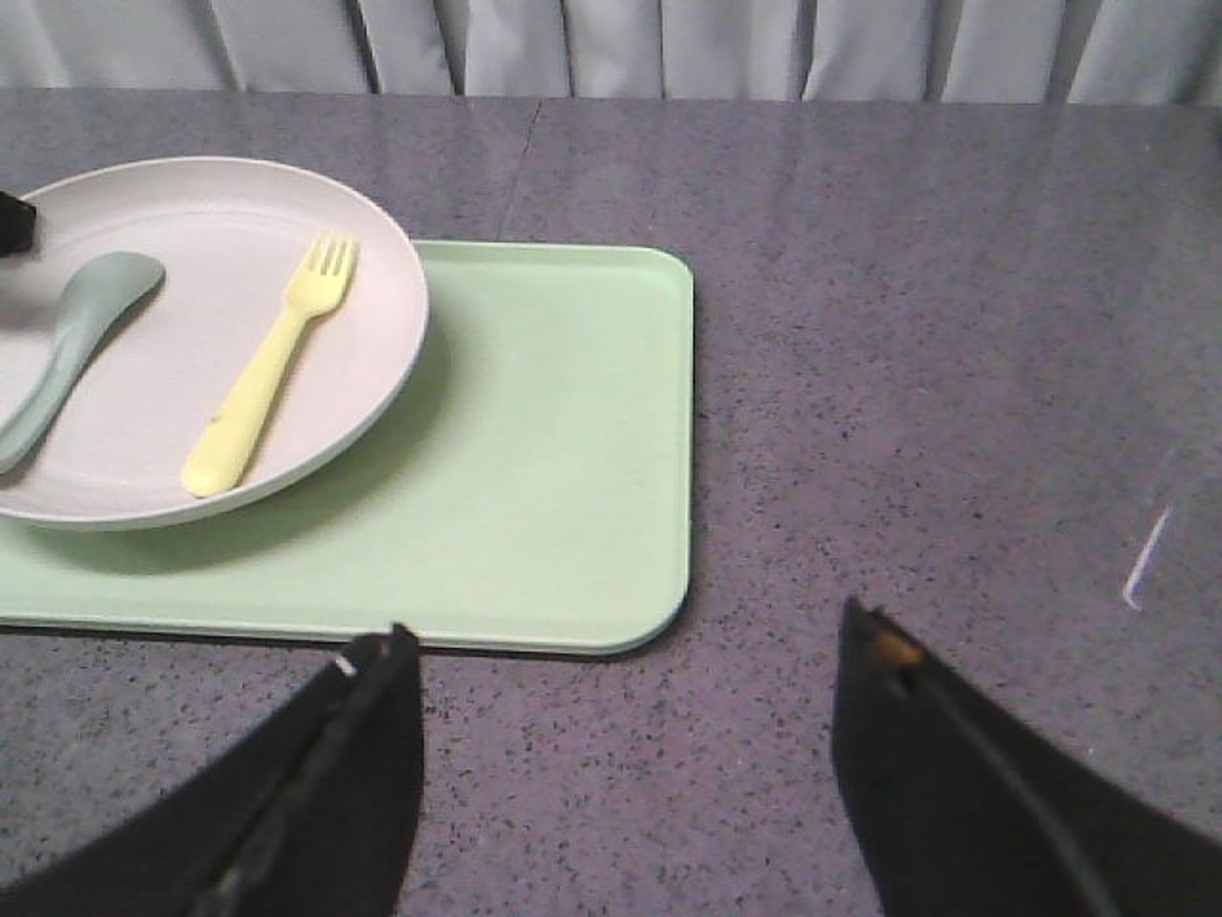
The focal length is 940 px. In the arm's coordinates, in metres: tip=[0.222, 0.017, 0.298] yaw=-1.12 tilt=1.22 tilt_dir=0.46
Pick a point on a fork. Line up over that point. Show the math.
Fork: pixel (218, 459)
Going straight down, the gripper lands: below the image
Error right in the image ≈ -0.182 m
Error up in the image ≈ 0.237 m
Image right, in the arm's axes = (cos(yaw), sin(yaw)) = (cos(-1.12), sin(-1.12)) = (0.436, -0.900)
Image up, in the arm's axes = (-sin(yaw), cos(yaw)) = (0.900, 0.436)
Move = error right × image right + error up × image up = -0.182 × (0.436, -0.900) + 0.237 × (0.900, 0.436) = (0.134, 0.267) m
New position = tip + move = (0.222, 0.017) + (0.134, 0.267) = (0.356, 0.284) m
Length of the move = √(0.134² + 0.267²) = 0.299 m
Lined up before the move (within 0.02 m)? 0.299 ≥ 0.02, so no
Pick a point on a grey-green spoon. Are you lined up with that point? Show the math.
Grey-green spoon: pixel (111, 281)
Going straight down, the gripper lands: below the image
Error right in the image ≈ -0.252 m
Error up in the image ≈ 0.332 m
Image right, in the arm's axes = (cos(yaw), sin(yaw)) = (cos(-1.12), sin(-1.12)) = (0.436, -0.900)
Image up, in the arm's axes = (-sin(yaw), cos(yaw)) = (0.900, 0.436)
Move = error right × image right + error up × image up = -0.252 × (0.436, -0.900) + 0.332 × (0.900, 0.436) = (0.189, 0.372) m
New position = tip + move = (0.222, 0.017) + (0.189, 0.372) = (0.411, 0.389) m
Length of the move = √(0.189² + 0.372²) = 0.417 m
Lined up (within 0.02 m)? 0.417 ≥ 0.02, so no
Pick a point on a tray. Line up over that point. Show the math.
Tray: pixel (506, 514)
Going straight down, the gripper lands: below the image
Error right in the image ≈ -0.055 m
Error up in the image ≈ 0.206 m
Image right, in the arm's axes = (cos(yaw), sin(yaw)) = (cos(-1.12), sin(-1.12)) = (0.436, -0.900)
Image up, in the arm's axes = (-sin(yaw), cos(yaw)) = (0.900, 0.436)
Move = error right × image right + error up × image up = -0.055 × (0.436, -0.900) + 0.206 × (0.900, 0.436) = (0.161, 0.139) m
New position = tip + move = (0.222, 0.017) + (0.161, 0.139) = (0.383, 0.156) m
Length of the move = √(0.161² + 0.139²) = 0.213 m
Lined up before the move (within 0.02 m)? 0.213 ≥ 0.02, so no
